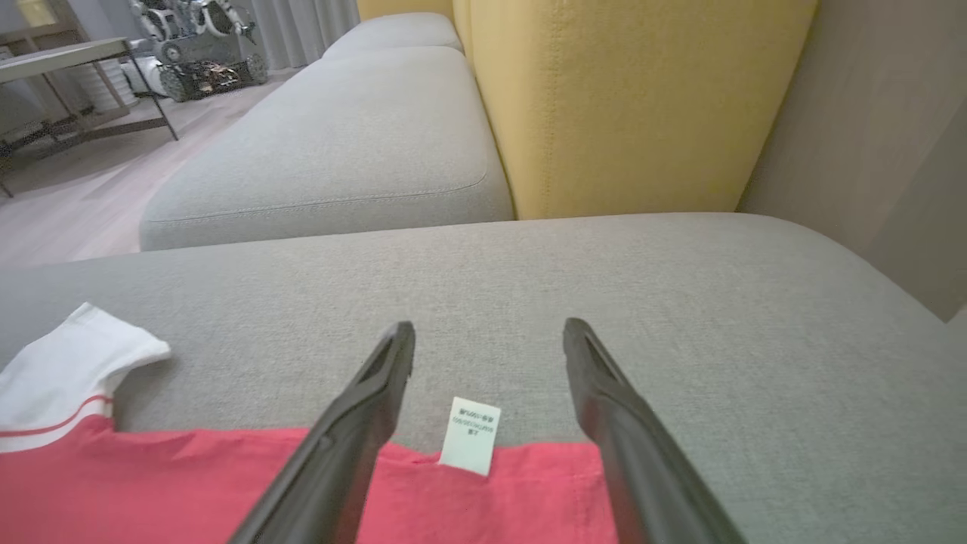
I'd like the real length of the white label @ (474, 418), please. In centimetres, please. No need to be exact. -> roughly 4 centimeters
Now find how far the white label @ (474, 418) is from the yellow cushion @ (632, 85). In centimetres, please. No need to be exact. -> roughly 39 centimeters
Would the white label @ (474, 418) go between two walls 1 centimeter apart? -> no
